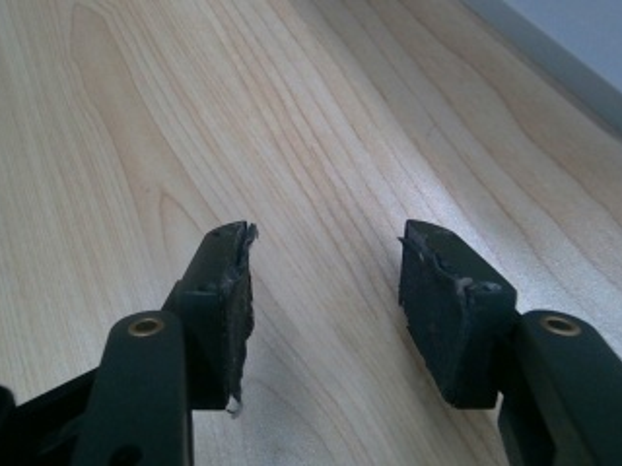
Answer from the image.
Operator: So how far away from us is pixel (556, 344) in this picture? Round it. Tell me briefly.
Robot: 0.06 m, roughly.
Operator: In this picture, how far from the camera is pixel (593, 99)? Round it. Answer in a sentence.
Robot: Its depth is about 0.12 m.
Operator: How much is the distance from pixel (286, 358) to pixel (593, 315)? Round it. Tell me briefly.
Robot: About 0.08 m, straight-line.
Operator: Need depth of pixel (179, 119) from the camera. Round it. Answer in a sentence.
Robot: It's roughly 0.17 m from the lens.
Operator: At what distance from the camera does pixel (257, 208) appear? Round it. Tell me briefly.
Robot: Depth: 0.14 m.
Operator: From the camera, how far is pixel (593, 315)? Round it. Answer in a sentence.
Robot: Its depth is about 0.11 m.
Operator: Depth reading at pixel (593, 171)? Round it. Tell me briefly.
Robot: Maybe 0.12 m.
